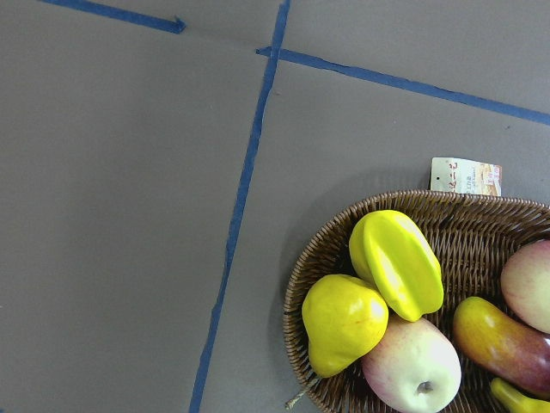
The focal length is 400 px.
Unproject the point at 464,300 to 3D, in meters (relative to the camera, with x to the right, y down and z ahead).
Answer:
(0.178, 0.090, 0.375)

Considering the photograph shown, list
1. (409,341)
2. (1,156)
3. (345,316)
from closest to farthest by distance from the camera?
(345,316) < (409,341) < (1,156)

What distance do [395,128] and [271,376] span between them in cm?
27.5

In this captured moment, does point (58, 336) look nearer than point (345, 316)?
No

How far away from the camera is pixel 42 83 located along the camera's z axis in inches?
14.56

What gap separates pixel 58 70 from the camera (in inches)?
14.56

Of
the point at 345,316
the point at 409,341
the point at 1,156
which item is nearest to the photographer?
the point at 345,316

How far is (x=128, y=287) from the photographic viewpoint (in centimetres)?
38.7

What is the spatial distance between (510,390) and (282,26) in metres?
0.396

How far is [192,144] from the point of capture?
0.381 metres

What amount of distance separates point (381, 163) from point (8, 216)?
1.191 ft

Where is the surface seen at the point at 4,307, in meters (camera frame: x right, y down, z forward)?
(-0.262, 0.099, 0.382)

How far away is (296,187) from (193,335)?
0.583ft

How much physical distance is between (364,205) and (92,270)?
265 mm

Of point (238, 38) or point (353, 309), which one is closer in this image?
point (353, 309)

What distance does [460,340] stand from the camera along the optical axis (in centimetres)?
36.8

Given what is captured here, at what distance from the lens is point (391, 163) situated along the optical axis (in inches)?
15.48

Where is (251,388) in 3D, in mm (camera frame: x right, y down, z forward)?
(-25, 183, 398)

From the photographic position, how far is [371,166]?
39.2 cm

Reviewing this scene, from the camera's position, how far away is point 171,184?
38.3 cm

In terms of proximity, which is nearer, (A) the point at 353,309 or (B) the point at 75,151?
(A) the point at 353,309

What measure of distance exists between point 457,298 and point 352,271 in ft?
0.362

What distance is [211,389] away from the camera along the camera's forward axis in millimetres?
396
